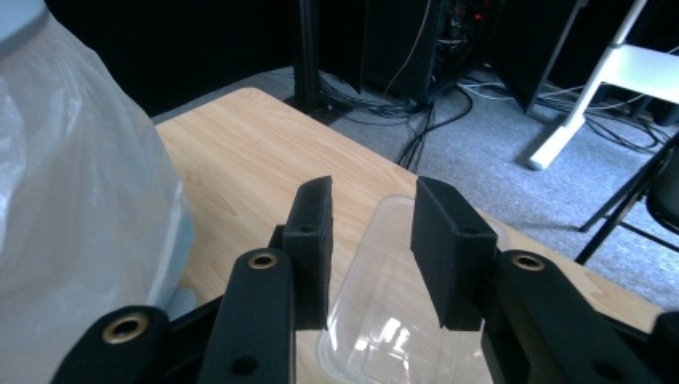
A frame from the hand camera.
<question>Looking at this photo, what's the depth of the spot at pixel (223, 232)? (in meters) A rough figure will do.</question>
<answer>Roughly 0.38 meters.</answer>
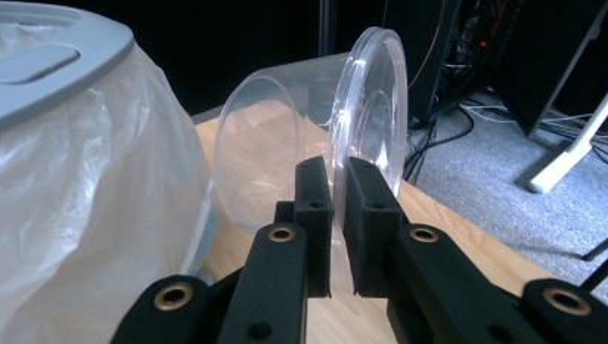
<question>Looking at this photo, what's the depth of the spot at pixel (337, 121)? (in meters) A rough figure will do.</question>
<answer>Roughly 0.11 meters.</answer>
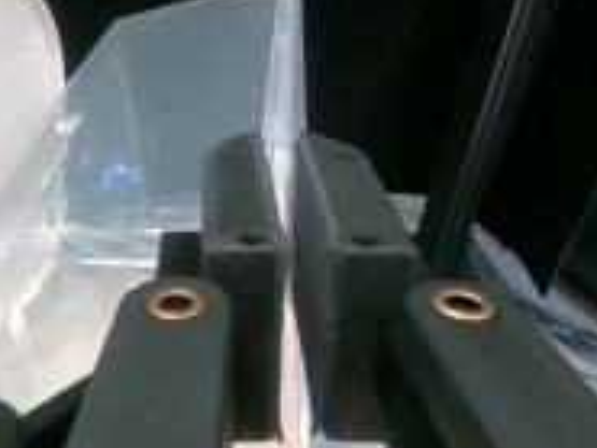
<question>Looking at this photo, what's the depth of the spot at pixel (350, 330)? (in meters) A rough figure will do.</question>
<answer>Roughly 0.08 meters.</answer>
